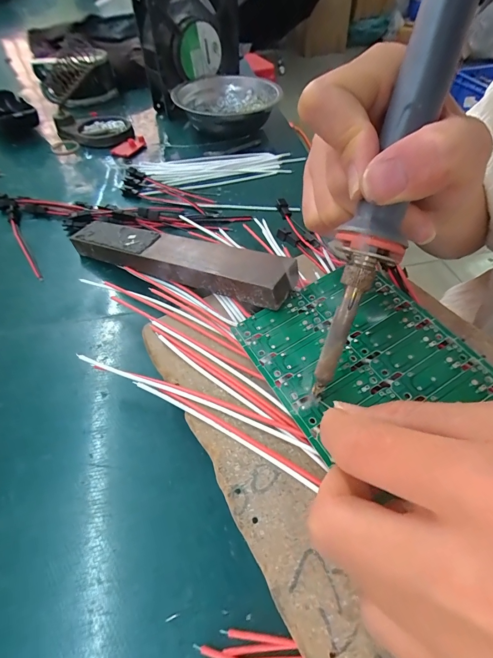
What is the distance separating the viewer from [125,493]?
17.0 centimetres

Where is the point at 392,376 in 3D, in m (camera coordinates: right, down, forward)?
(0.069, 0.022, 0.162)

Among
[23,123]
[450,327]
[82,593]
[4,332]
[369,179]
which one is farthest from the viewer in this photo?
[23,123]

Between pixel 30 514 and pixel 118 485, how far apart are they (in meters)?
0.04

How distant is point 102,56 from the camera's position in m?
0.48

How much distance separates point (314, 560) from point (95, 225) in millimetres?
267

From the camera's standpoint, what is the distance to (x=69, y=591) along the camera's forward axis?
0.15 m

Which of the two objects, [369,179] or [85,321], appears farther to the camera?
[85,321]

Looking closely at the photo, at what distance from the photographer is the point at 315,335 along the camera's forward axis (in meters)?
0.18

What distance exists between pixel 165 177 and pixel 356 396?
29.6cm

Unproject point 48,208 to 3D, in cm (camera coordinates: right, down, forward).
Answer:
(-18.3, -11.1, 31.4)

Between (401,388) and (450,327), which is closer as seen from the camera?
(401,388)

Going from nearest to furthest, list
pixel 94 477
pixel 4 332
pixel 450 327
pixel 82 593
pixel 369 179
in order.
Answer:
pixel 369 179 → pixel 82 593 → pixel 94 477 → pixel 450 327 → pixel 4 332

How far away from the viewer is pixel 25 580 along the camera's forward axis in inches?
5.82

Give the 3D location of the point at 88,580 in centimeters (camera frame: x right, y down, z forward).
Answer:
(-6.9, 11.0, 14.8)

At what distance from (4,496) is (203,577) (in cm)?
10.7

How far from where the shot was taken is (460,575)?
76 mm

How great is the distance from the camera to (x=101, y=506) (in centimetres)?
16.6

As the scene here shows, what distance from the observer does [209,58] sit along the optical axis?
1.367 feet

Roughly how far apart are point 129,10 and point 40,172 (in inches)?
22.17

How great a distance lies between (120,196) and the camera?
335 mm

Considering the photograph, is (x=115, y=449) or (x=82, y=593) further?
(x=115, y=449)

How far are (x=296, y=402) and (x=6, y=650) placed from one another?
0.501 ft
